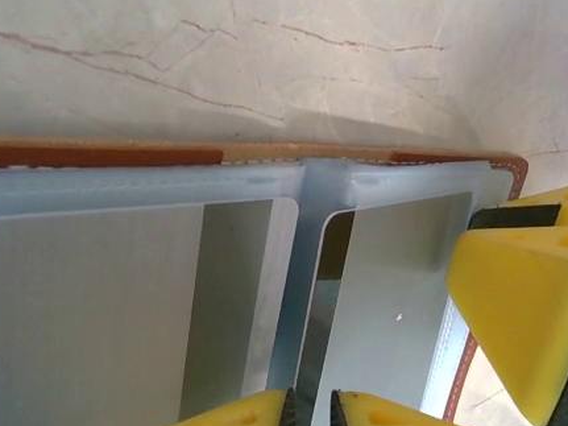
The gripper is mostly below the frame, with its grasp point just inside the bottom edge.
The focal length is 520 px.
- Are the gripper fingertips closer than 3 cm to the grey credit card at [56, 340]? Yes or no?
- No
